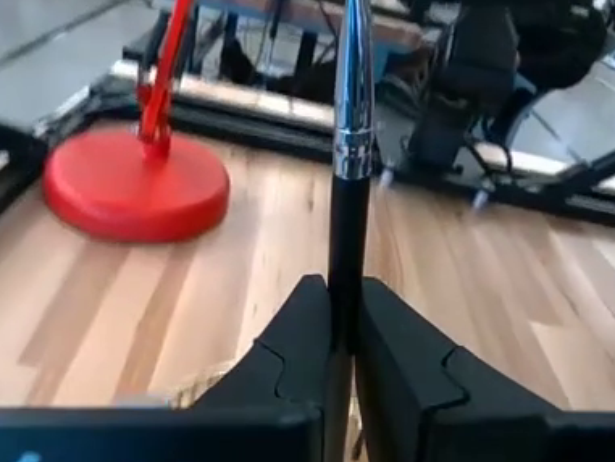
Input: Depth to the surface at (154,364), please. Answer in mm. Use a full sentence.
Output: From where the picture was taken, the surface at (154,364) is about 299 mm away.
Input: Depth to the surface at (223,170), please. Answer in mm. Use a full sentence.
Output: From where the picture was taken, the surface at (223,170) is about 452 mm away.
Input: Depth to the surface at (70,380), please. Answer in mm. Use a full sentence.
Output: From where the picture was taken, the surface at (70,380) is about 277 mm away.
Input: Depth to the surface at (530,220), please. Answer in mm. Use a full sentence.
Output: From where the picture was taken, the surface at (530,220) is about 571 mm away.
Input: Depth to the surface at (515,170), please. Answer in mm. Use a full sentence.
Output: From where the picture was taken, the surface at (515,170) is about 630 mm away.
